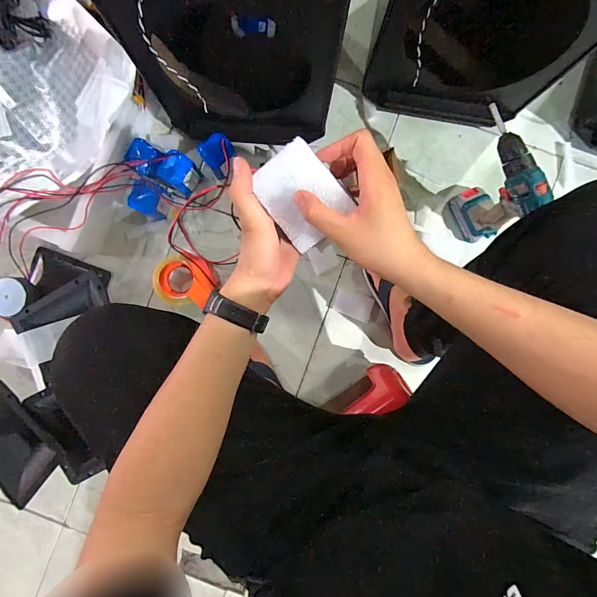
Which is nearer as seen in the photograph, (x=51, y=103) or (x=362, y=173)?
(x=362, y=173)

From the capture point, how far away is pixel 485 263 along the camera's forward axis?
0.420 meters

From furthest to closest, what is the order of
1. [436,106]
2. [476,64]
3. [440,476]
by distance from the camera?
[436,106], [476,64], [440,476]

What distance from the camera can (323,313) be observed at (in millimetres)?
771

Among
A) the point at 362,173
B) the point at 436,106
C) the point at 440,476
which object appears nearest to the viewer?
the point at 362,173

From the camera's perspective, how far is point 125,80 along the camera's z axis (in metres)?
0.625

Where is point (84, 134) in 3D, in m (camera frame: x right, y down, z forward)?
(-0.471, -0.362, 0.682)

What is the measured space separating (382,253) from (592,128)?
33.88 inches

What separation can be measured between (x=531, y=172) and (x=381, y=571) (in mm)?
615

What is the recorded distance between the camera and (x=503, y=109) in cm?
70.9

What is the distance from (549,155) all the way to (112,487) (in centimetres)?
101.4

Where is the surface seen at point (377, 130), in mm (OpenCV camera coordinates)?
(188, -402, 764)

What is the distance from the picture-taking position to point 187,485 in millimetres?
311

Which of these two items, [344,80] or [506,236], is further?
[344,80]

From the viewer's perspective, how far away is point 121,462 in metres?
0.288

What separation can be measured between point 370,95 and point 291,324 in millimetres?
572

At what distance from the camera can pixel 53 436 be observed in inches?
23.68

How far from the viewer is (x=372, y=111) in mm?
757

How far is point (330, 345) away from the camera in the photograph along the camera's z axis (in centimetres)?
77.0

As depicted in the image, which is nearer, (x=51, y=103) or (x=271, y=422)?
(x=271, y=422)

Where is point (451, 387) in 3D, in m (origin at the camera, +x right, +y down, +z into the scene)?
(0.200, 0.115, 0.443)

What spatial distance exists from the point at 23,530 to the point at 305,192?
1.018 m

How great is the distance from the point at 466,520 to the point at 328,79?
0.738 meters
